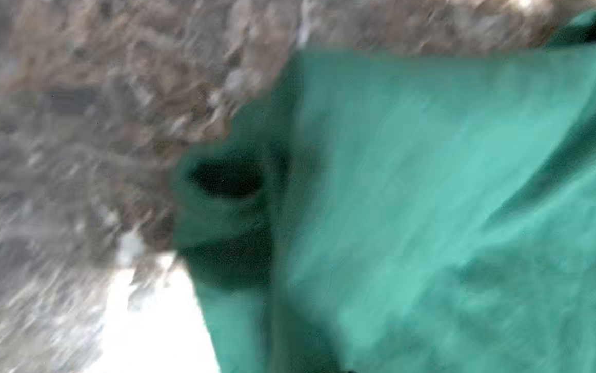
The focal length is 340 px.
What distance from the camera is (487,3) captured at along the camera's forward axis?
13.9cm

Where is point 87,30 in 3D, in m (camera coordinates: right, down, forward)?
(-0.059, -0.041, 0.105)

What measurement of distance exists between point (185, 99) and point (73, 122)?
1.25 inches

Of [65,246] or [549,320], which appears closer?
[65,246]

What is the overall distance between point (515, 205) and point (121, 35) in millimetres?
146

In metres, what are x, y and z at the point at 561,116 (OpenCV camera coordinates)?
(0.100, -0.025, 0.122)

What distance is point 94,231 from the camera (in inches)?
4.51

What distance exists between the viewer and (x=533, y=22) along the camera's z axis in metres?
0.147

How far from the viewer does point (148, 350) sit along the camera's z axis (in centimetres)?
12.6

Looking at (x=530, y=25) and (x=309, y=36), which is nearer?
(x=309, y=36)

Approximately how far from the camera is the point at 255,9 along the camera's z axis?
4.54 inches

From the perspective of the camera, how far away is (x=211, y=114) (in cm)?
11.7

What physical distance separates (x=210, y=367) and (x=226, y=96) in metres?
0.094

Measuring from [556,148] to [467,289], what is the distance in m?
0.065

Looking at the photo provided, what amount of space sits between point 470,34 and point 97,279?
0.535ft

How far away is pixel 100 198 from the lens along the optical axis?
11.3cm

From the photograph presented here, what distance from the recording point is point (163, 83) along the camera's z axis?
0.112 metres

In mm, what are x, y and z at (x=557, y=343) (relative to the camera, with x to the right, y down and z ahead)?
(110, 62, 135)

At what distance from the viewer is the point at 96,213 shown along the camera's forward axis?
11.4cm

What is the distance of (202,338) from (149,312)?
2.1cm
